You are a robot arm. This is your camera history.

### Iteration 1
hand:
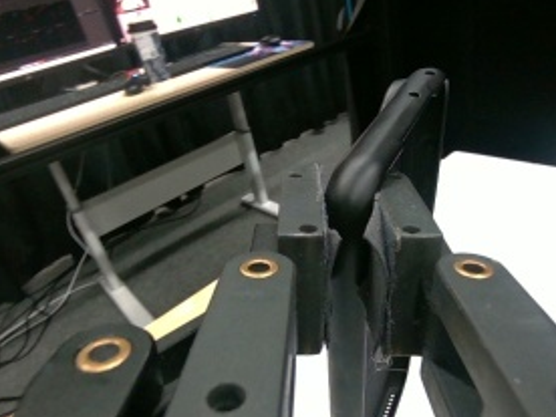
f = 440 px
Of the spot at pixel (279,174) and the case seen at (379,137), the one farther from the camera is the spot at pixel (279,174).

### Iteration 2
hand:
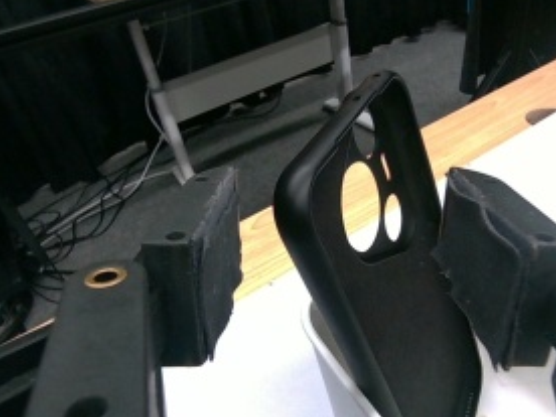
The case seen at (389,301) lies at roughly 0.14 m from the camera.
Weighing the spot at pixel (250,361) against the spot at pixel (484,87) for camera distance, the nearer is the spot at pixel (250,361).
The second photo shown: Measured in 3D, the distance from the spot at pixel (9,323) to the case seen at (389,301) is 1.44 m.
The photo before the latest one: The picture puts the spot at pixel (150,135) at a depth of 2.03 m.
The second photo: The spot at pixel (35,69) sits 1.63 m from the camera.
